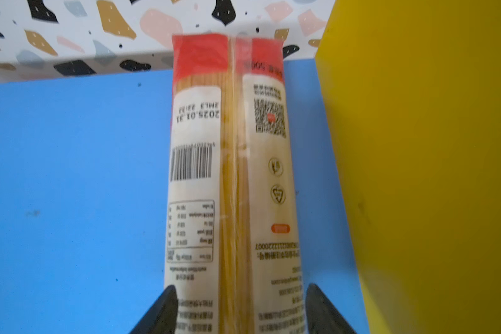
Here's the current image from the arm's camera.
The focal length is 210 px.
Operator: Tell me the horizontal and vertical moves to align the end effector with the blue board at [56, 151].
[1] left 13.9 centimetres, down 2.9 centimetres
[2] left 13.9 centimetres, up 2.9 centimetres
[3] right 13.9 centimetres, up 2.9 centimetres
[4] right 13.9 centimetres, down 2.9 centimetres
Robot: 2
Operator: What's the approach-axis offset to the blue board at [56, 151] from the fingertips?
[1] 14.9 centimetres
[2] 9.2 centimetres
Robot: 2
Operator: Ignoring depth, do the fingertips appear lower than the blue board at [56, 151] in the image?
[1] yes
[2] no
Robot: 1
